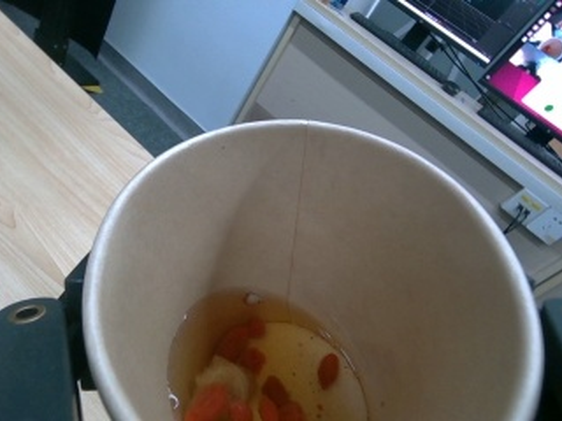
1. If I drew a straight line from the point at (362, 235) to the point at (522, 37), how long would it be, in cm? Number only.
165.0
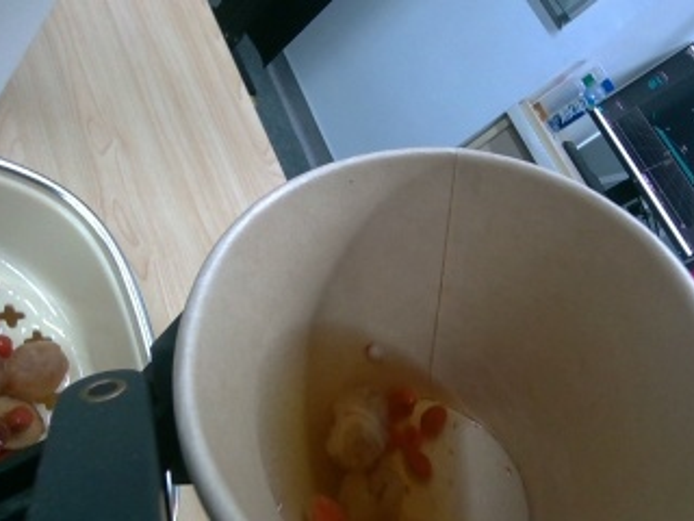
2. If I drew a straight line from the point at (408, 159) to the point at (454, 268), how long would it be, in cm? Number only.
3.1
